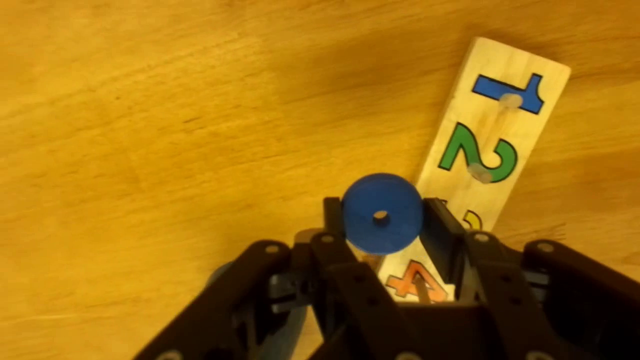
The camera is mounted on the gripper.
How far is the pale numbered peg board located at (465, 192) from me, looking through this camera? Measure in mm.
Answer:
Around 226 mm.
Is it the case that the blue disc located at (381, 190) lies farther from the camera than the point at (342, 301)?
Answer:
Yes.
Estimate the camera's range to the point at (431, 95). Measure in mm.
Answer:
Maybe 219 mm.
